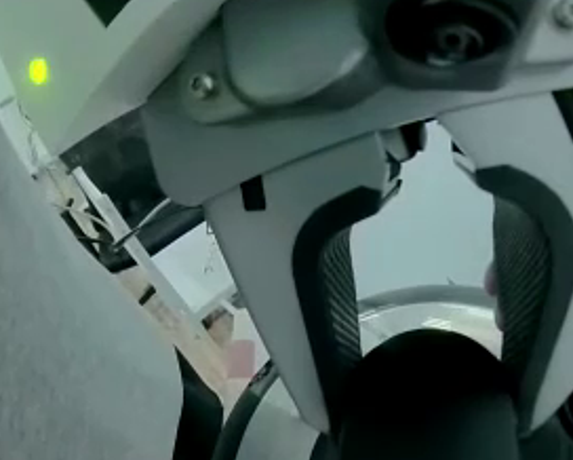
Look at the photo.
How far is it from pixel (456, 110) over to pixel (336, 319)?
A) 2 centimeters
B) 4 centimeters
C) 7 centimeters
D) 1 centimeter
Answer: C) 7 centimeters
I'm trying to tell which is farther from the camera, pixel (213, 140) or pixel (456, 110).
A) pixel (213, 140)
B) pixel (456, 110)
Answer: A) pixel (213, 140)
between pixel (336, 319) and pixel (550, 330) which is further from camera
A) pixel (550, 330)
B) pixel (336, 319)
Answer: B) pixel (336, 319)
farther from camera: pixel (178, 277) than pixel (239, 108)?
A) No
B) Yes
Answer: B) Yes
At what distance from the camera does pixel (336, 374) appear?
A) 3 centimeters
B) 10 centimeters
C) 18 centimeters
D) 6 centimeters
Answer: B) 10 centimeters
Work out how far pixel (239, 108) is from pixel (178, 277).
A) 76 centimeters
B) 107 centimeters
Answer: B) 107 centimeters
